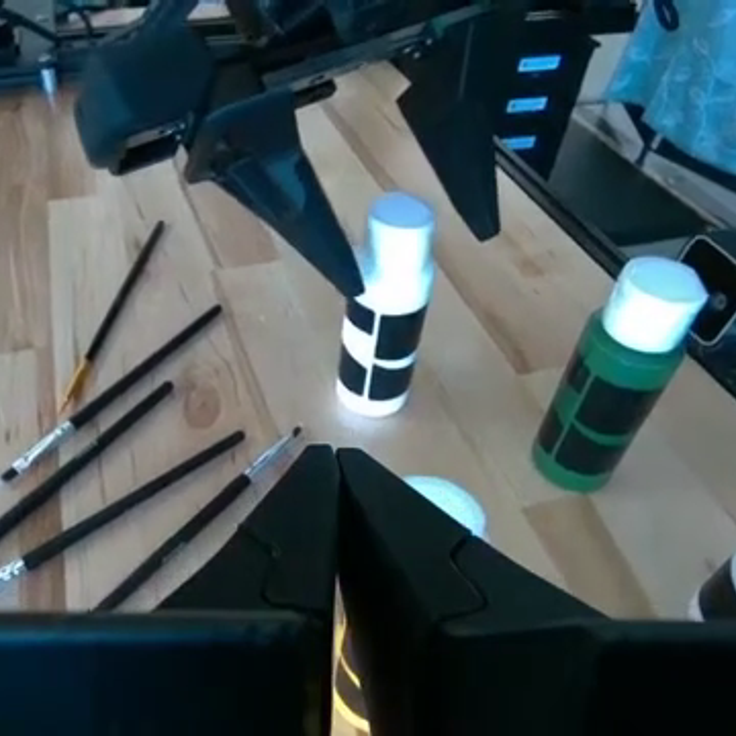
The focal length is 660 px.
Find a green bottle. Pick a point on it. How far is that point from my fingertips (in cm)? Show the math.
Where the fingertips would meet: at (335, 489), depth ≈ 11.0 cm
Green bottle: at (630, 348), depth ≈ 22.7 cm
Forward = object depth - fingertip depth = 22.7 - 11.0 = 11.7 cm
Right of the fingertips ≈ 11.3 cm
Down from the fingertips ≈ -2.8 cm
Distance = √(forward² + right² + down²) = √(11.7² + 11.3² + (-2.8)²) = 16.5 cm
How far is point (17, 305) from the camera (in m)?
0.359
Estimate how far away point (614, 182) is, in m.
2.058
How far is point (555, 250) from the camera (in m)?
0.400
